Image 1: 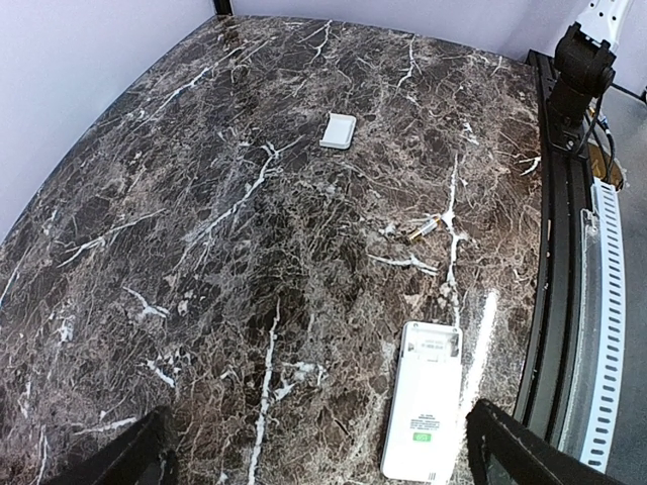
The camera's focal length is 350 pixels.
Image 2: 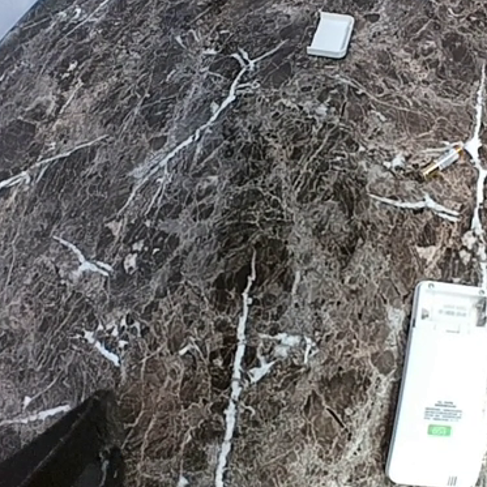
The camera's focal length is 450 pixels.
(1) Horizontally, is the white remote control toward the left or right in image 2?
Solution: right
